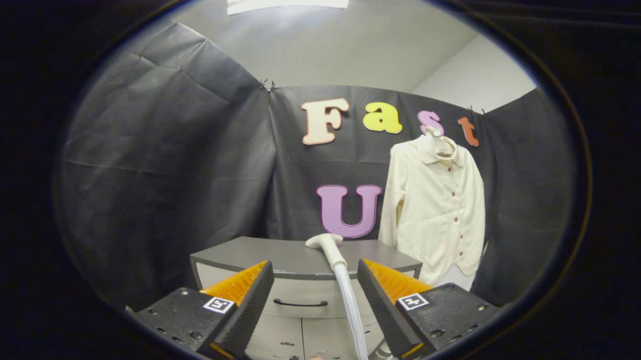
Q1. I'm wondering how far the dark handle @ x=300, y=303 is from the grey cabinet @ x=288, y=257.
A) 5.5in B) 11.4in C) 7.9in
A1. A

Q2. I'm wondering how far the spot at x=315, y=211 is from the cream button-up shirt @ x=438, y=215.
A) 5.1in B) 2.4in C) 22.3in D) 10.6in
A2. C

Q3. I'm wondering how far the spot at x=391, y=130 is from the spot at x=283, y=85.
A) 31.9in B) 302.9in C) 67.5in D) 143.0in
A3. A

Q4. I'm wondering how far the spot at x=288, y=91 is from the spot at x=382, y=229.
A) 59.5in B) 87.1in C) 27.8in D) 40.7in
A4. D

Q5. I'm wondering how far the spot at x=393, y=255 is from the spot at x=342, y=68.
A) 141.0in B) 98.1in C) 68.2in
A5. B

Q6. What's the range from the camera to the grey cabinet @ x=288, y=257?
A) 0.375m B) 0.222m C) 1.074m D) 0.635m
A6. A

